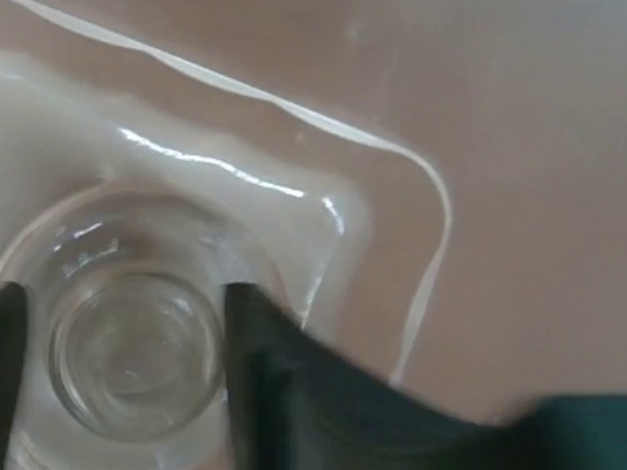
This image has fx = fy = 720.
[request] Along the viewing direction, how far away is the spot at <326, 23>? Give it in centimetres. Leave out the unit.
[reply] 12.8
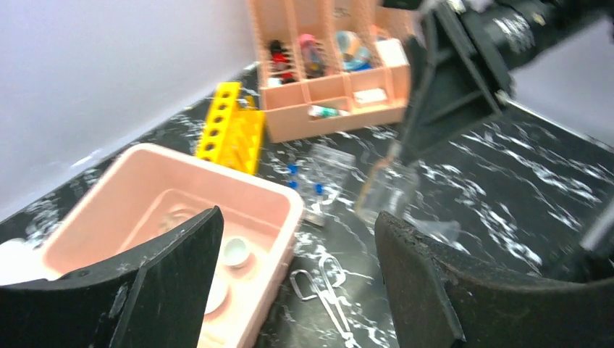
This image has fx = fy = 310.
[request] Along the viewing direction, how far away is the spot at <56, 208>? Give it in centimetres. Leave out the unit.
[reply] 59.8
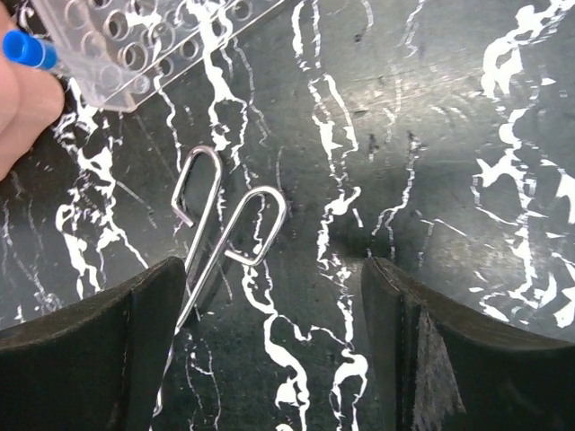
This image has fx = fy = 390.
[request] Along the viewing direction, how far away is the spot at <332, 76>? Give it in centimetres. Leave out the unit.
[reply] 21.0
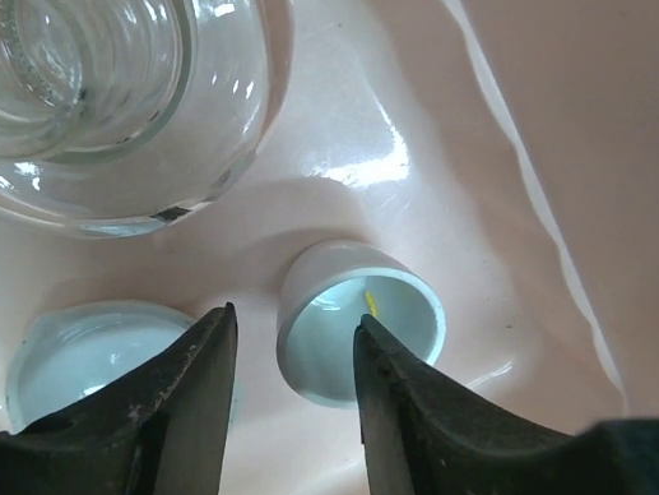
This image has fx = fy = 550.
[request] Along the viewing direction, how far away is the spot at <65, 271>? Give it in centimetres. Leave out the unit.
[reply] 15.4
